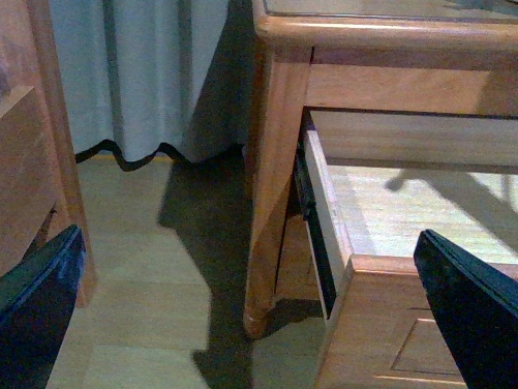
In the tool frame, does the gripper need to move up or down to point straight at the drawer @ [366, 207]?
Down.

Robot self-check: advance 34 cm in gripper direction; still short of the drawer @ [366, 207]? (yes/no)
No.

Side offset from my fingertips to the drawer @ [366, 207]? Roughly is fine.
Right by 14 cm.

